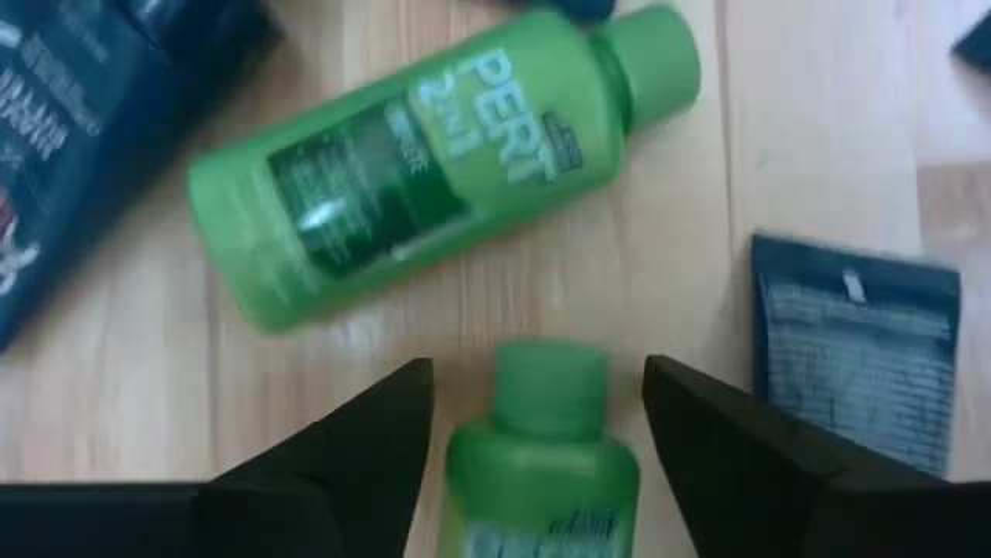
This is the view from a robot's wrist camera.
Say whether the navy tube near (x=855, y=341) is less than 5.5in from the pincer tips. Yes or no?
Yes.
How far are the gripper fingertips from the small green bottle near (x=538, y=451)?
2.6cm.
